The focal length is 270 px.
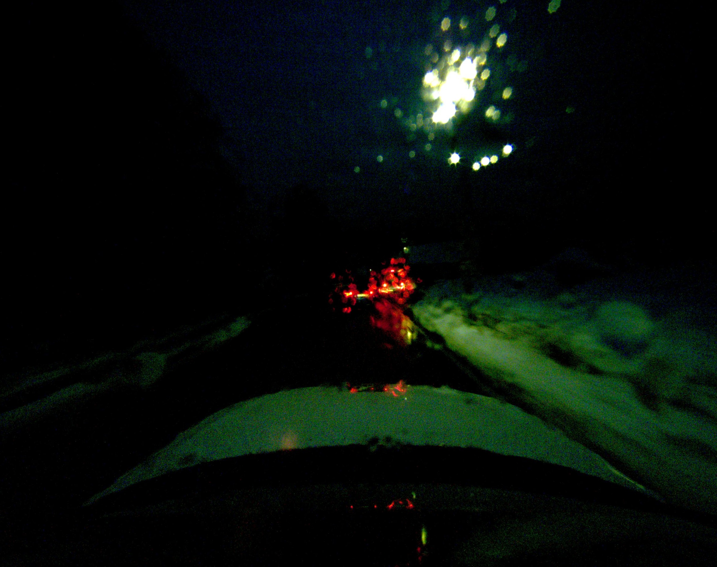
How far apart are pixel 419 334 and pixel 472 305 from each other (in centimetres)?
397

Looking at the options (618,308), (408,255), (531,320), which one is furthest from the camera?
(408,255)

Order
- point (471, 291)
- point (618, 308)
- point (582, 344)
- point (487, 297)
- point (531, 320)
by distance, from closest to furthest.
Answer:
point (582, 344), point (531, 320), point (618, 308), point (487, 297), point (471, 291)

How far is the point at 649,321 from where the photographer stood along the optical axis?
19.8 feet

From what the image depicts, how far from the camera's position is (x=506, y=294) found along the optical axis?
1334 cm

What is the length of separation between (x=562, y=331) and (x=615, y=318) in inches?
98.6

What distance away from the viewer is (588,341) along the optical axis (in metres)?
4.85

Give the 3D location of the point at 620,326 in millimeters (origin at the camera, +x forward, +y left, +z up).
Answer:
(5810, -5567, -956)

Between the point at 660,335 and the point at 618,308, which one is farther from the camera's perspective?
the point at 618,308

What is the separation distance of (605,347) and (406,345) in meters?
3.67

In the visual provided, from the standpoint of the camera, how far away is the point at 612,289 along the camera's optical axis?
442 inches

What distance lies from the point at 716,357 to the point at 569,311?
4251 mm

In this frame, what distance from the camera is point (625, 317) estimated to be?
6599 mm

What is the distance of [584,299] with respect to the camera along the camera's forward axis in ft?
31.7

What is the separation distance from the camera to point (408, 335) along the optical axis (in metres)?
7.73

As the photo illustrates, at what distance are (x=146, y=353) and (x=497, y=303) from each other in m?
12.0

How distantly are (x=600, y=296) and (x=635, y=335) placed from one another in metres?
5.89

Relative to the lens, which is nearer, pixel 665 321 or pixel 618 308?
pixel 665 321

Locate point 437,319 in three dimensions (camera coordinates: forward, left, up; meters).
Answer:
(8.99, -2.48, -1.23)

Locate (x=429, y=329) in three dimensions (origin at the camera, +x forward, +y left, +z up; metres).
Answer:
(7.99, -1.97, -1.40)

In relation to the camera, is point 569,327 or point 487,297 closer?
point 569,327

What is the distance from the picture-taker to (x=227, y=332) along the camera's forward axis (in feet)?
32.6

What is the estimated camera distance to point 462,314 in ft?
29.1
